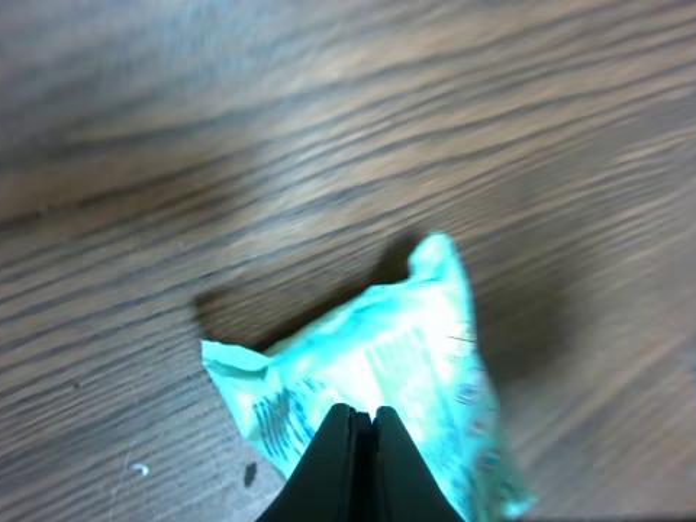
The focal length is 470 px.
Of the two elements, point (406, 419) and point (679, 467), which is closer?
point (406, 419)

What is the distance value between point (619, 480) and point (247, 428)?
0.197m

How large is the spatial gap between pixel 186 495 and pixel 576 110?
0.608 feet

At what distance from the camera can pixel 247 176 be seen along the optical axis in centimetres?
13.3

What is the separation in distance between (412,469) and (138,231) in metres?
0.096

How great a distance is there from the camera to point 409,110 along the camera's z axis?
5.66 inches

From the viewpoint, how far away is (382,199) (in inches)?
5.83

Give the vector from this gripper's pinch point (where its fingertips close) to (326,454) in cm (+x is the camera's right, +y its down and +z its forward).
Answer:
(-0.5, -0.5, -2.4)

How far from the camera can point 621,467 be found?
8.86 inches

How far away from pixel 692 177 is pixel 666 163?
1.8 centimetres

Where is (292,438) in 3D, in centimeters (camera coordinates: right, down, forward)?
(-1.6, 5.2, 13.9)

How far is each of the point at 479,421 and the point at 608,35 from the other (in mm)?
141

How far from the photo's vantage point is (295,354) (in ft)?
0.451

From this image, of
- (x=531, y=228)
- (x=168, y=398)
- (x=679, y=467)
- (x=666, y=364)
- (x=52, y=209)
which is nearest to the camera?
(x=52, y=209)

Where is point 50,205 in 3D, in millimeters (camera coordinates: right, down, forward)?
(-74, -14, 119)

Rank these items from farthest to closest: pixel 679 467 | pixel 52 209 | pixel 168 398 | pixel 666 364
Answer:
pixel 679 467
pixel 666 364
pixel 168 398
pixel 52 209

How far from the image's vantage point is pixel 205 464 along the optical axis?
0.495 feet

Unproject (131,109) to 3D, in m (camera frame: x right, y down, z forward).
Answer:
(-0.054, -0.038, 0.119)

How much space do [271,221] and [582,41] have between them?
0.122 metres

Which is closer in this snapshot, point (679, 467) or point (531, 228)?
point (531, 228)

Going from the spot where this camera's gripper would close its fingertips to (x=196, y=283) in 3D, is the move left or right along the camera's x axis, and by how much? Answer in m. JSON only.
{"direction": "left", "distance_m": 0.045}

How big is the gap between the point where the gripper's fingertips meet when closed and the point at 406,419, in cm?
5.3

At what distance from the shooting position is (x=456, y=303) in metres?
0.145

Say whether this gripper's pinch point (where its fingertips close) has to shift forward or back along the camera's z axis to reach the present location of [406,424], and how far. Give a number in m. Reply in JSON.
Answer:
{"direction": "forward", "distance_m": 0.049}

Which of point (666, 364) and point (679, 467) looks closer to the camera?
point (666, 364)

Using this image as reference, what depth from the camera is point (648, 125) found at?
17.7cm

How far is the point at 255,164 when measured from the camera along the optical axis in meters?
0.133
